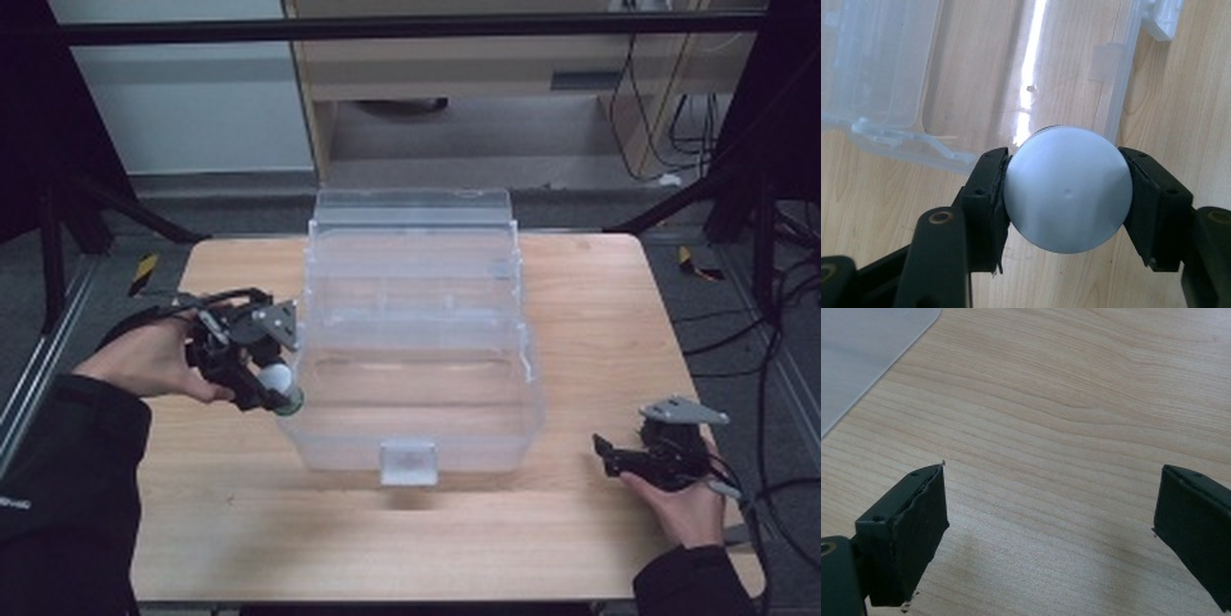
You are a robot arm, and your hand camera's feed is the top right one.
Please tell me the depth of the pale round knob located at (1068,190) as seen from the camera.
about 8.5 centimetres
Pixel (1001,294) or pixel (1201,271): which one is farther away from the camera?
pixel (1001,294)
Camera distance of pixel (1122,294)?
about 26.6 centimetres
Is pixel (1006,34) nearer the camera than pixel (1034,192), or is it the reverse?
pixel (1034,192)
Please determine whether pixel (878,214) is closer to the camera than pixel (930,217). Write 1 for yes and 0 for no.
0
